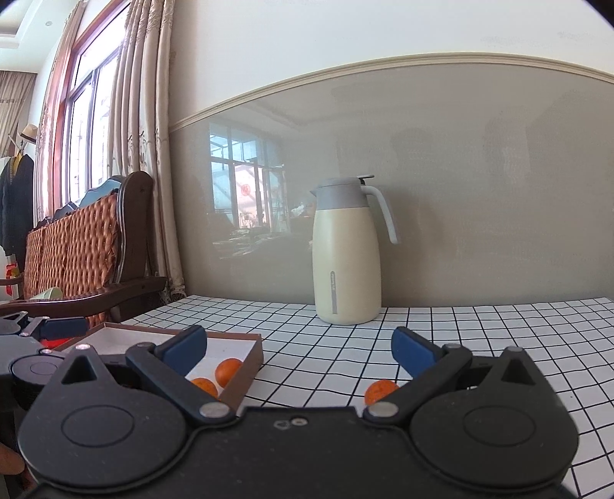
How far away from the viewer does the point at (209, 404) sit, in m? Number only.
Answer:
0.058
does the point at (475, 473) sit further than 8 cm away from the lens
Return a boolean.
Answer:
False
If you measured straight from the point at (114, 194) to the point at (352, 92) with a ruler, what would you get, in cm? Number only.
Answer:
74.9
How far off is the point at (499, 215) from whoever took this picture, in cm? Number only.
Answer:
49.0
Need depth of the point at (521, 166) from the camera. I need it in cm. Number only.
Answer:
44.8
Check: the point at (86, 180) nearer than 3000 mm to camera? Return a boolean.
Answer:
True
